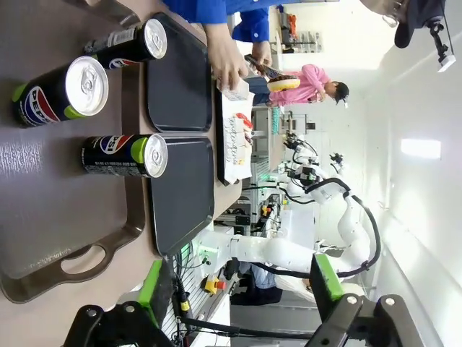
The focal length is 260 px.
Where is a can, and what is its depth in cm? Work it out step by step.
Location: (126, 153)
Edge pixels: (124, 135), (124, 176)
Size in the image = 176 - 135 = 41 px
Actual size ~ 4.9 cm
Depth = focal length * actual size / size in the image = 260 * 4.9 / 41 = 31.1 cm
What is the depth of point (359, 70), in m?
3.970
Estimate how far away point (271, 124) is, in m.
2.584
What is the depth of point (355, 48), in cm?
381.3
